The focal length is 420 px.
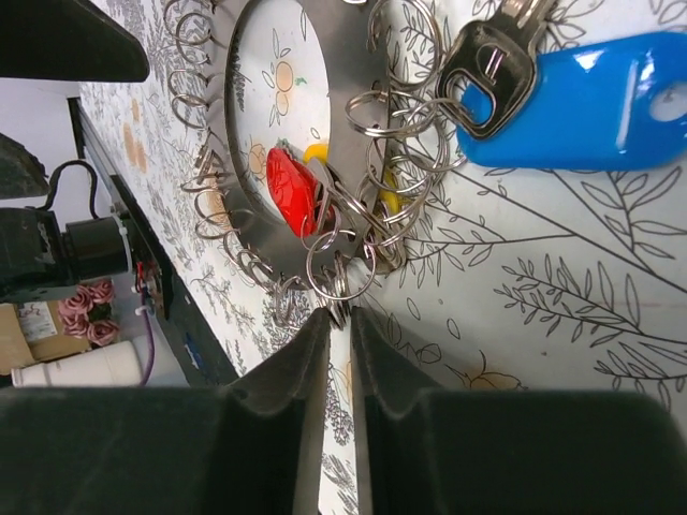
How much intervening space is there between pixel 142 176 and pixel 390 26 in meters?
0.331

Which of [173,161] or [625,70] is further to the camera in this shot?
[173,161]

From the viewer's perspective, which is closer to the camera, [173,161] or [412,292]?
[412,292]

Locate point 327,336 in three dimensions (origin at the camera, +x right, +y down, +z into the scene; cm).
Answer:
(-0.6, 2.6, 14.6)

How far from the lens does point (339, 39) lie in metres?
0.128

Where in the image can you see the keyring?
[346, 64]

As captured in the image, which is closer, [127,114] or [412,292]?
[412,292]

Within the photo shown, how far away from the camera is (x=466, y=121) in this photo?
0.096m

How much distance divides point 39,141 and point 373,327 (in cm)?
71.6

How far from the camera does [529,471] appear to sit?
30 mm

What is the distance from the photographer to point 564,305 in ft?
0.302

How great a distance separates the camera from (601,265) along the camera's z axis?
0.084 meters

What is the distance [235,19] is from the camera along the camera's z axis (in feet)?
0.587

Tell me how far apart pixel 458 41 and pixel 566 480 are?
0.094 meters

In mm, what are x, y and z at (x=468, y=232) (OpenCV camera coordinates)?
(32, -8, 108)

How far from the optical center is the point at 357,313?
0.135 m

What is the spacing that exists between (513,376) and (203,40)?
0.679 feet

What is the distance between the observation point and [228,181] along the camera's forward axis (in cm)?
21.3

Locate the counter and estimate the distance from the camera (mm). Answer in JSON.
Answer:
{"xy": [558, 269], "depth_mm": 91}
